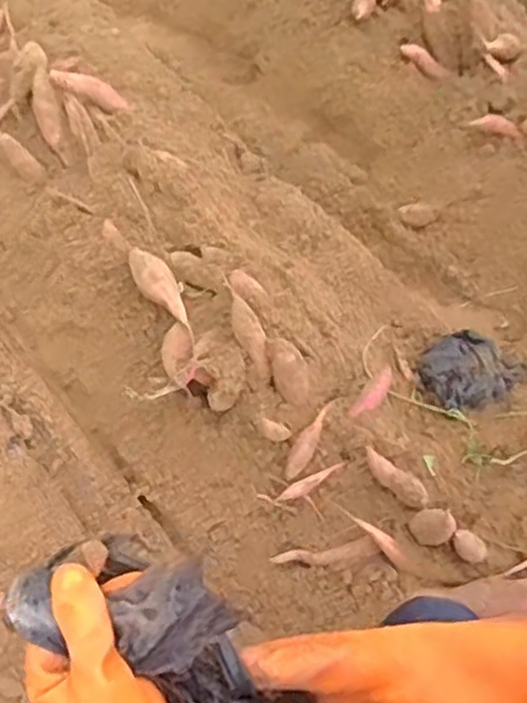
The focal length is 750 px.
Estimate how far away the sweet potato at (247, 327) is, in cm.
148.6
